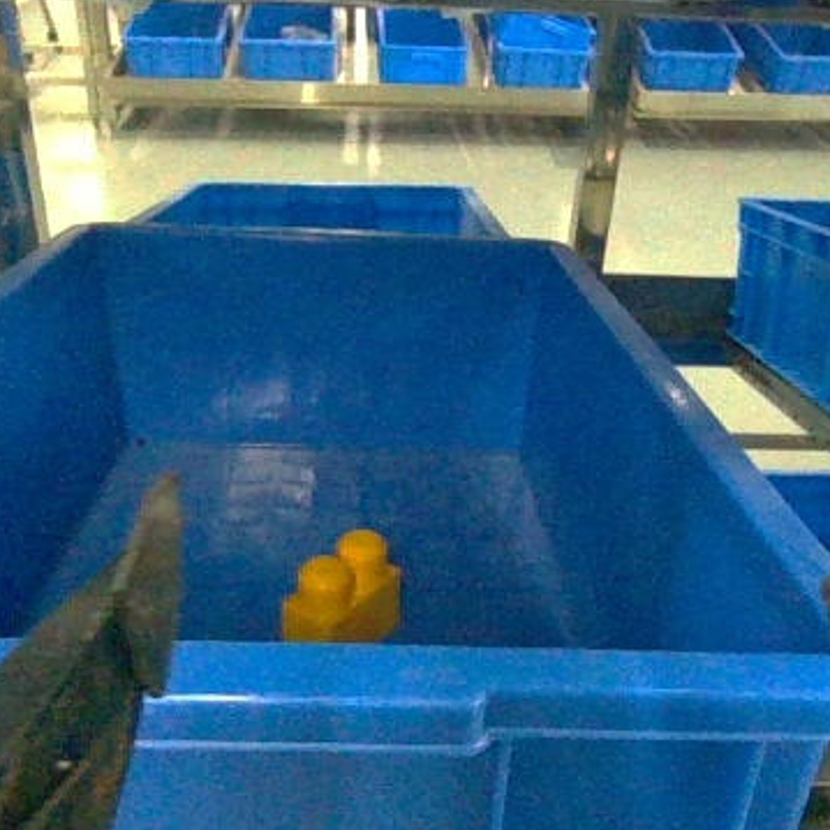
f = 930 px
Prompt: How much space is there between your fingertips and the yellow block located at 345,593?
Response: 14.8 inches

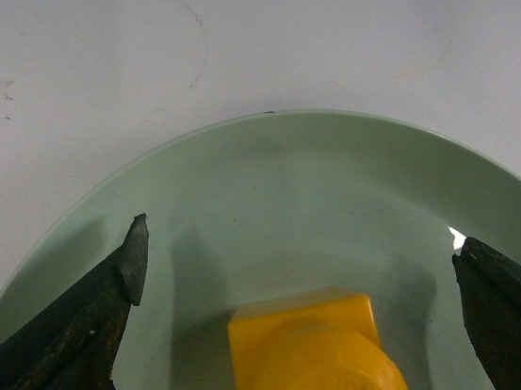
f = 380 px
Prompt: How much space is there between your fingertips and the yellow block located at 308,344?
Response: 1.0 inches

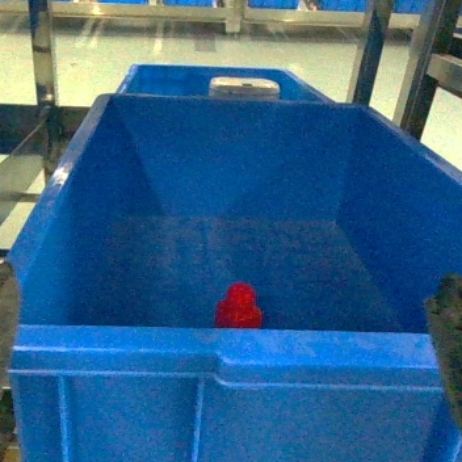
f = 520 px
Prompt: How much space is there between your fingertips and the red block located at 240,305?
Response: 15.2 inches

